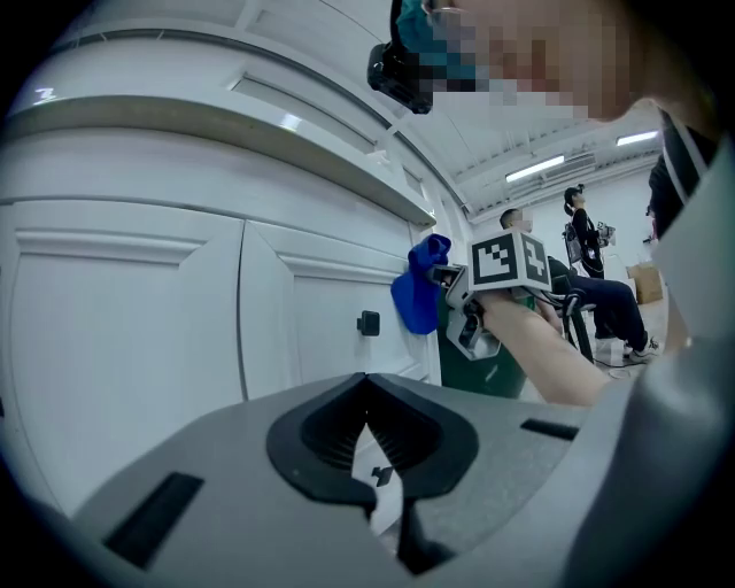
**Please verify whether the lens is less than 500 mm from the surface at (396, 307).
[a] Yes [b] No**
[a]

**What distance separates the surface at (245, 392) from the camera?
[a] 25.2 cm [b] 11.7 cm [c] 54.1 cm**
[b]

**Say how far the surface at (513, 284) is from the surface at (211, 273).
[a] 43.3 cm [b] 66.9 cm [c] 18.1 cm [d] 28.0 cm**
[d]

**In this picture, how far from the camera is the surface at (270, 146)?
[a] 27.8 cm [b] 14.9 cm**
[b]

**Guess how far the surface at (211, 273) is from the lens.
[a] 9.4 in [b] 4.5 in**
[b]

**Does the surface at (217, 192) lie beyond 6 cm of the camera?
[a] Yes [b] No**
[a]

